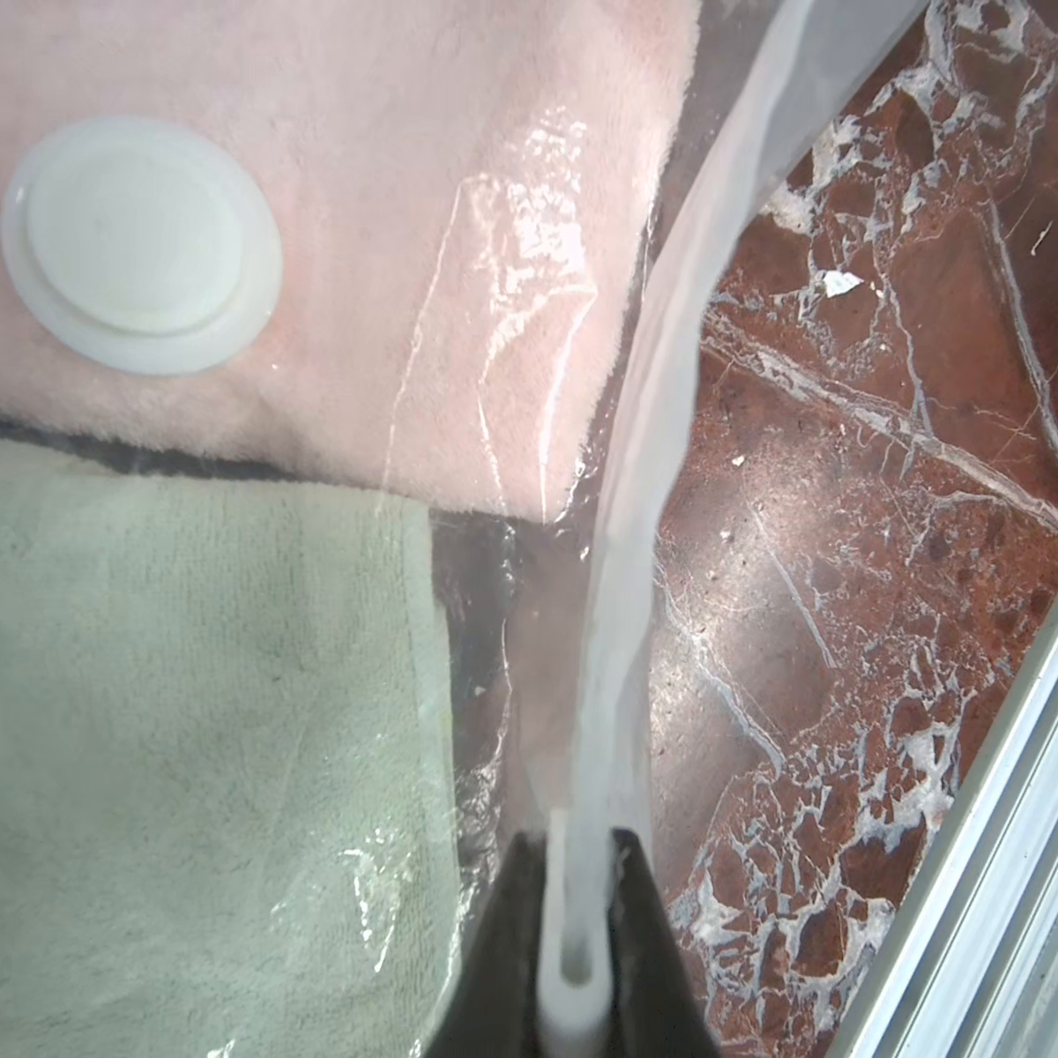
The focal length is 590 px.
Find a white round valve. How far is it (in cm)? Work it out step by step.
Pixel: (135, 226)
Opposite edges: (96, 360), (188, 130)
Size in pixels = sqrt((188 - 96)**2 + (360 - 130)**2) = 248 px
Real size ~ 4.8 cm
Distance = focal length * real size / size in pixels = 590 * 4.8 / 248 = 11.4 cm
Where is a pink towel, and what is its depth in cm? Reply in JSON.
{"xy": [447, 137], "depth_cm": 13.6}
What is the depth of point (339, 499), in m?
0.145
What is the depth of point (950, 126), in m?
0.242
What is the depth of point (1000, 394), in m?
0.243
